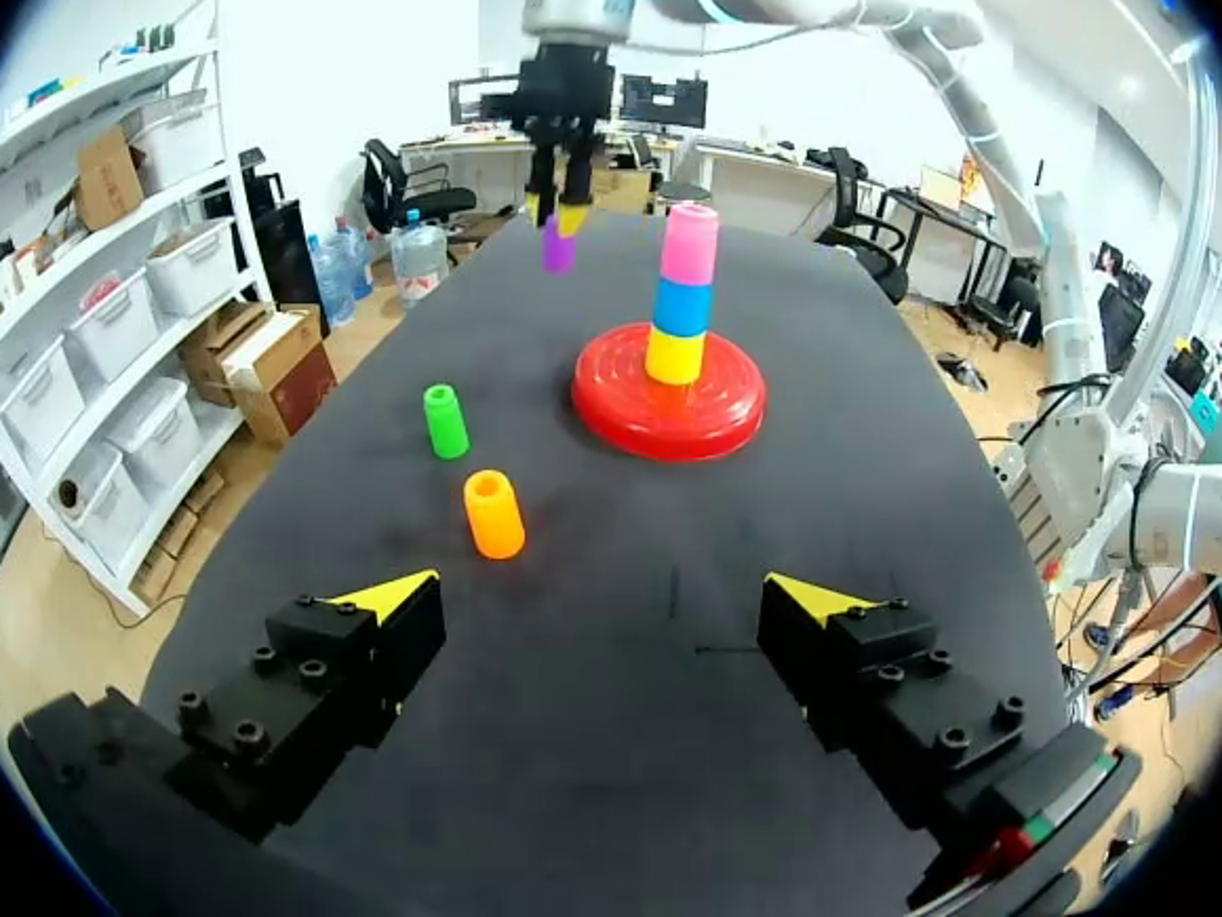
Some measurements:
The pink cylinder seen at (690, 226) is approximately 3.3 cm in width.
